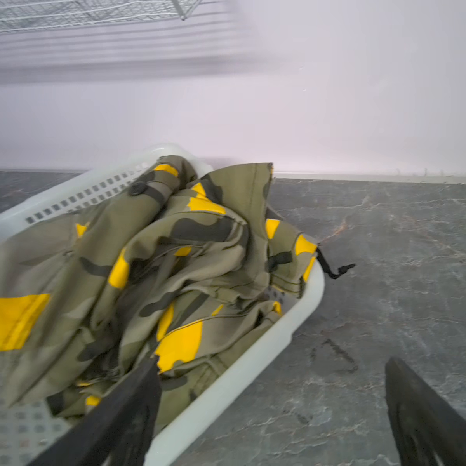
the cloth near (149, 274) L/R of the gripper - Left.
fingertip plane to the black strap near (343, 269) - 0.22 metres.
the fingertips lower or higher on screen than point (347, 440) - Higher.
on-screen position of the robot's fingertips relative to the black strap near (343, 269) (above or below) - Below.
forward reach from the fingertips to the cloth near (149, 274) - 0.16 metres.
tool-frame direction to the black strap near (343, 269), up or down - Down.
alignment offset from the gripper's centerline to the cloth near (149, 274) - Left: 0.12 metres, down: 0.08 metres.
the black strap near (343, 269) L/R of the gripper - Right.
